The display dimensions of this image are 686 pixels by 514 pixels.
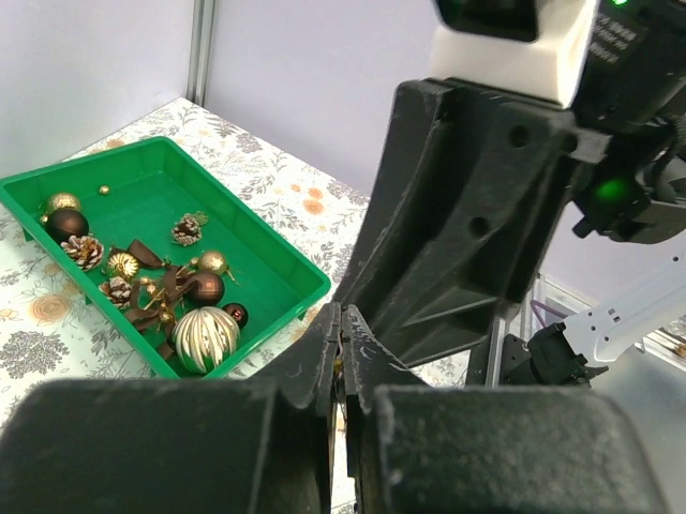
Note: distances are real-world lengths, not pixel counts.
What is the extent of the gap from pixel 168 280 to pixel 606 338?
1.788ft

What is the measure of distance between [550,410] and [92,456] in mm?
35

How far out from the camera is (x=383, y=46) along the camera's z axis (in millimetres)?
699

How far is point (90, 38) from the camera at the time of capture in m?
0.58

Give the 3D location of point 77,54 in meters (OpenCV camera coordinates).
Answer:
(-0.368, -0.286, 0.571)

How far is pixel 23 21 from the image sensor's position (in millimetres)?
483

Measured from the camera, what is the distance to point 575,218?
0.78 metres

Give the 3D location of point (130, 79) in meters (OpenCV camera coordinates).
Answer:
(-0.358, -0.303, 0.690)

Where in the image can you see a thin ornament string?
(340,362)

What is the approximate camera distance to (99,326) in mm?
495

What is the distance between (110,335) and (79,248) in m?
0.11

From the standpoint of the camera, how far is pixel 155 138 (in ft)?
2.14

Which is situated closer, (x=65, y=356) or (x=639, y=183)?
(x=639, y=183)

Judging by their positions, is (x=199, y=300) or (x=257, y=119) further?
(x=257, y=119)

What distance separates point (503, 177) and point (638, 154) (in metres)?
0.12

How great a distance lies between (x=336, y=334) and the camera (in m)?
0.12

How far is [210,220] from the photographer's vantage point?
657mm

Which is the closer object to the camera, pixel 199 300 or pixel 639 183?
pixel 639 183
